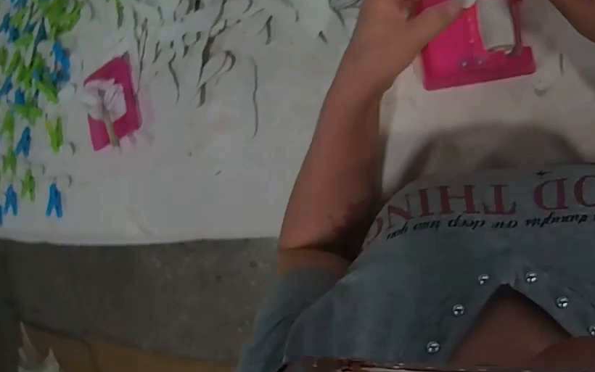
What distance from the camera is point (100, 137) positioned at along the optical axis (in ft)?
1.993

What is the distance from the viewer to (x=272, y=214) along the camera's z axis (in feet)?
1.727

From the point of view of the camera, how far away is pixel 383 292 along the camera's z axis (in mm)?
268

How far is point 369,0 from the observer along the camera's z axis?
32.8 cm

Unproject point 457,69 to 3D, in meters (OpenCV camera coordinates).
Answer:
(0.148, -0.109, 0.388)

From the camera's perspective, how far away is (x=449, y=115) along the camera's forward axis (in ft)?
1.401

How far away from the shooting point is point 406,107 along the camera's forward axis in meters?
0.442

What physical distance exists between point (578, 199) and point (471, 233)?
7.9cm

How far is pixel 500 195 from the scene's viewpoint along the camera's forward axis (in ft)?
0.917

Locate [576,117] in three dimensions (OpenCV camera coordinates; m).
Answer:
(0.274, -0.064, 0.376)

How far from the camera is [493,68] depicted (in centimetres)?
38.0

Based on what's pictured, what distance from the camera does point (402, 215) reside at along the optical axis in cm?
31.0

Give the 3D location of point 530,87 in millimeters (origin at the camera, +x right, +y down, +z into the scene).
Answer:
(231, -97, 395)
